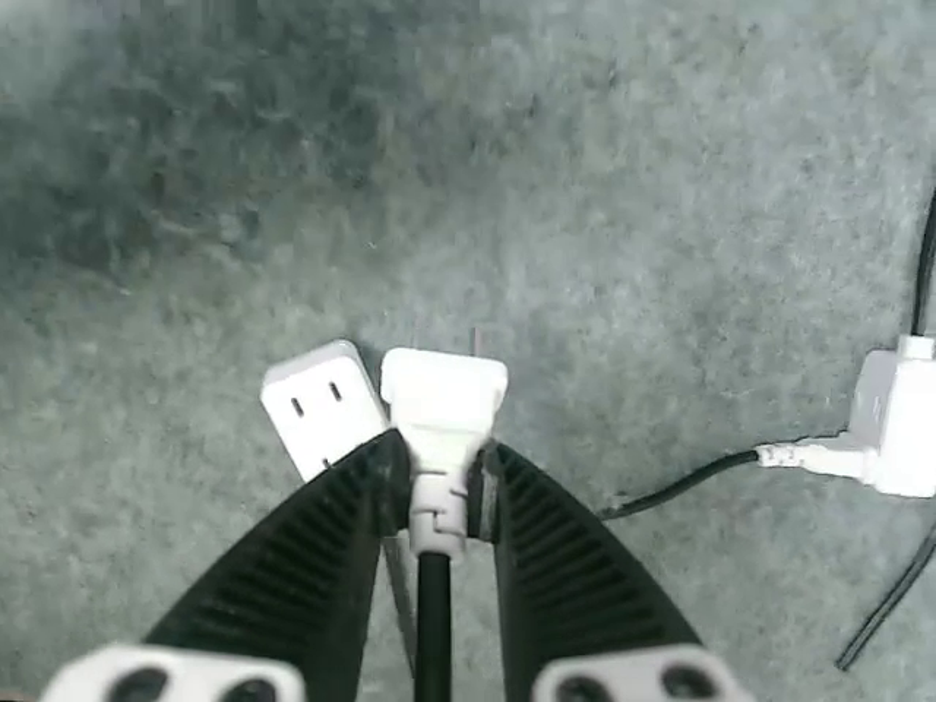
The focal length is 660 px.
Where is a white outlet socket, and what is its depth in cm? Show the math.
Location: (325, 407)
Opposite edges: (277, 430), (371, 381)
Size in pixels = sqrt((371 - 277)^2 + (430 - 381)^2) = 106 px
Physical size: about 3.2 cm
Depth = focal length * physical size / size in pixels = 660 * 3.2 / 106 = 19.9 cm
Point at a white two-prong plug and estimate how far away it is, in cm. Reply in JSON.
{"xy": [443, 391], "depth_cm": 13.3}
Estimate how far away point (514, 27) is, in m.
0.203
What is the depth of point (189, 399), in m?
0.209
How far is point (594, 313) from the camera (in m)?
0.227
